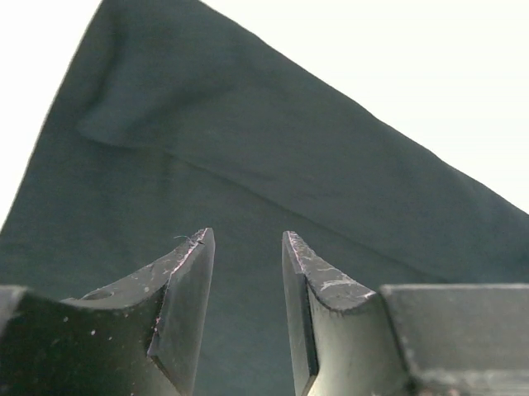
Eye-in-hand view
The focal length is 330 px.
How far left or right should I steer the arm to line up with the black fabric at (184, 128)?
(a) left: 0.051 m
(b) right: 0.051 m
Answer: (a)
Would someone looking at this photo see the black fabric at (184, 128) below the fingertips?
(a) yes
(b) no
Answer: (b)
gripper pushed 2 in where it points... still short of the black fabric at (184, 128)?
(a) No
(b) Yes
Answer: (b)
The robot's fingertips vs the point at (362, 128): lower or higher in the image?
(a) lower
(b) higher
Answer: (a)
